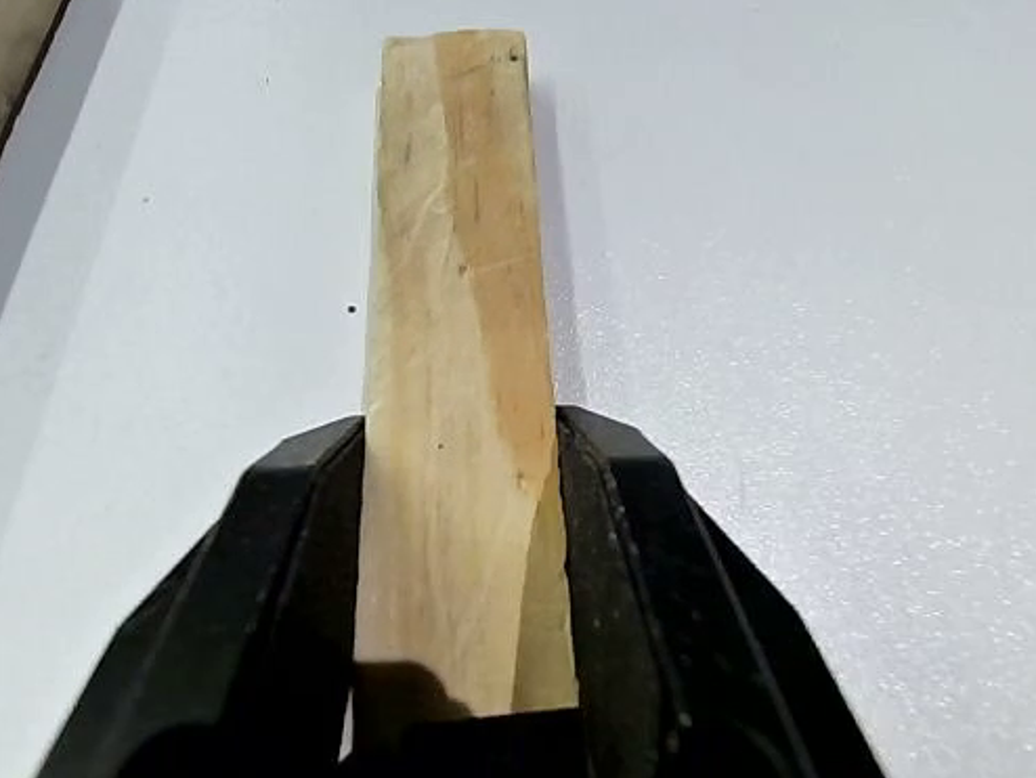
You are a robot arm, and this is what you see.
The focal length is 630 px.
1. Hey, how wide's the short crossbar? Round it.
3 centimeters
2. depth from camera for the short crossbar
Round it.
11 centimeters
